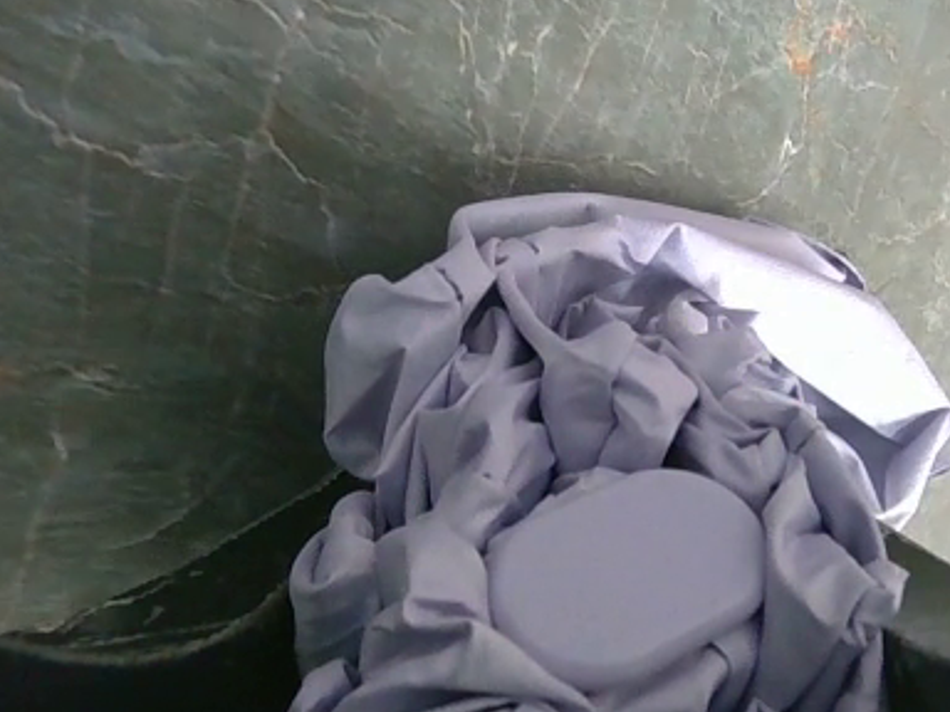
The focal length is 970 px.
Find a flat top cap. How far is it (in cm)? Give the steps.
Pixel: (624, 574)
Edges: (578, 497), (681, 657)
Span in pixels = √((681 − 578)² + (657 − 497)²) = 190 px
Physical span ≈ 1.8 cm
Depth = focal length × physical span / span in pixels = 970 × 1.8 / 190 = 9.2 cm
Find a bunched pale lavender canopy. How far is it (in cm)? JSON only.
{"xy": [619, 463], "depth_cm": 9.9}
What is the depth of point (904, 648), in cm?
6.4
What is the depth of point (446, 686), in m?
0.079
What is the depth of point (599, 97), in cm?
15.7
